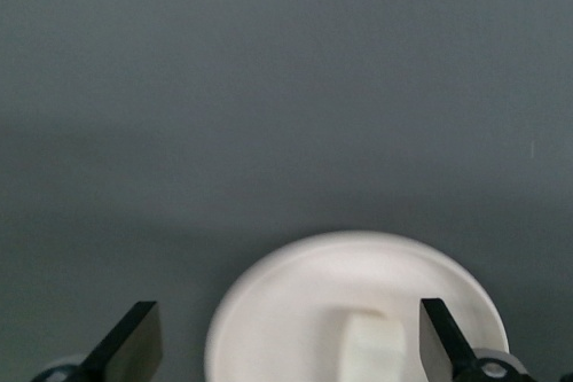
how much further does the gripper need to advance to be level with the round cream plate at pixel (x=283, y=338)
In millimetres, please. Number only.
135
The gripper tips — how far from the small off-white bun at pixel (x=370, y=364), in millimetres? Number only.
166
In the image from the wrist camera, what shift lines the gripper up on the round cream plate at pixel (x=283, y=338), in millimetres? Number only. Count right and up as positive.
[-15, -72]
